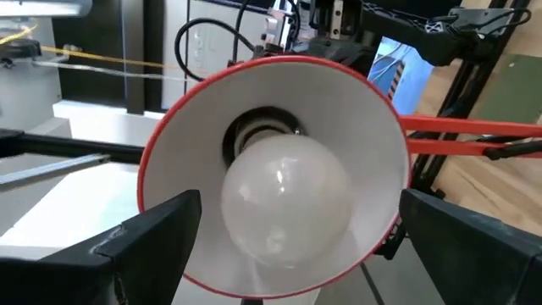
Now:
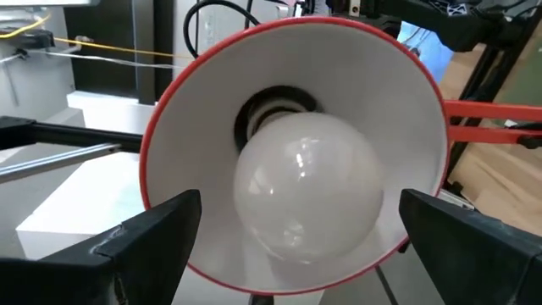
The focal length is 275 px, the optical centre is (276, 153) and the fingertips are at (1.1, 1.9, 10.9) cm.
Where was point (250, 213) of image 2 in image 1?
[236, 223]
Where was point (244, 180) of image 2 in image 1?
[232, 189]
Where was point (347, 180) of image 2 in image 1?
[321, 195]
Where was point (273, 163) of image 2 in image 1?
[256, 178]
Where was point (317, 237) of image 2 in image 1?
[297, 244]
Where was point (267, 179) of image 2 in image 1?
[251, 192]
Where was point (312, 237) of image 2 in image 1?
[293, 244]
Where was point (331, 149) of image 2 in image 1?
[308, 168]
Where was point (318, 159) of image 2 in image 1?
[296, 176]
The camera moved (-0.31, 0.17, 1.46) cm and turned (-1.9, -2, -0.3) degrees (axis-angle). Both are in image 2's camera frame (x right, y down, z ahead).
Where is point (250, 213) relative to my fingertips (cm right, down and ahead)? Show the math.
Same point in image 1: (236, 223)
Lens distortion: small
Without the rotation = (236, 223) rotated by (1.9, 2, 0.3) degrees = (246, 213)
Parallax in x = 246 − 250 = -4 px, too small to triangulate
Estimated depth ≈ 11.3 cm
Right of the camera = (x − centre x) × depth ÷ focal length = (250 − 276) × 11.3 ÷ 275 = -1.1 cm
Down from the camera = (y − centre y) × depth ÷ focal length = (213 − 153) × 11.3 ÷ 275 = 2.5 cm
From the fingertips = (right, down, depth) − fingertips = (-1.1, 2.5, 11.3) − (1.1, 1.9, 10.9) = (-2.2, 0.6, 0.4) cm
Between the fingers? maybe
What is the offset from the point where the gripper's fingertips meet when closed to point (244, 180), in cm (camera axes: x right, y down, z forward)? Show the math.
Same point in image 1: (232, 189)
Lens distortion: small
Without the rotation = (232, 189) rotated by (1.9, 2, 0.3) degrees = (242, 179)
Parallax in x = 242 − 244 = -2 px, too small to triangulate
Estimated depth ≈ 11.6 cm
Right of the camera = (x − centre x) × depth ÷ focal length = (244 − 276) × 11.6 ÷ 275 = -1.3 cm
Down from the camera = (y − centre y) × depth ÷ focal length = (180 − 153) × 11.6 ÷ 275 = 1.1 cm
From the fingertips = (right, down, depth) − fingertips = (-1.3, 1.1, 11.6) − (1.1, 1.9, 10.9) = (-2.4, -0.8, 0.7) cm
Between the fingers? maybe
